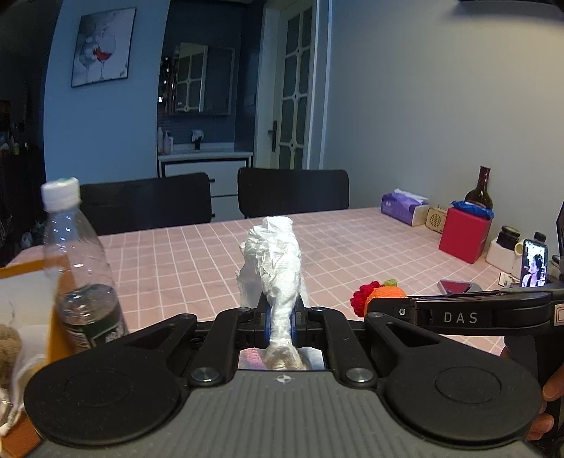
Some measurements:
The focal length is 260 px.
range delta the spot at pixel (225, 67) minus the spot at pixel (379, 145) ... 112.2 cm
